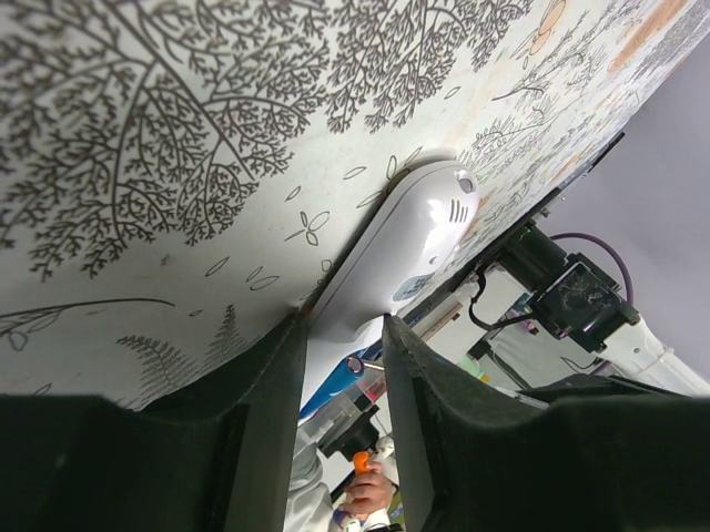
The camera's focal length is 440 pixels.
Is there a remote in this image?
Yep.
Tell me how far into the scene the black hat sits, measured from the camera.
I can't find the black hat in this picture.
